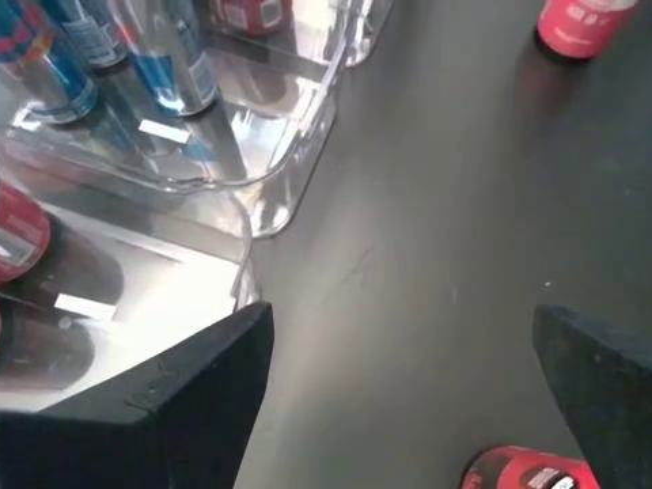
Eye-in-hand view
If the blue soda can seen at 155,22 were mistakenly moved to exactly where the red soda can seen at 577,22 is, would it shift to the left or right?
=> right
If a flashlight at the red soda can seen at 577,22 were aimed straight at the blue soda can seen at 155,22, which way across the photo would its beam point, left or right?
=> left
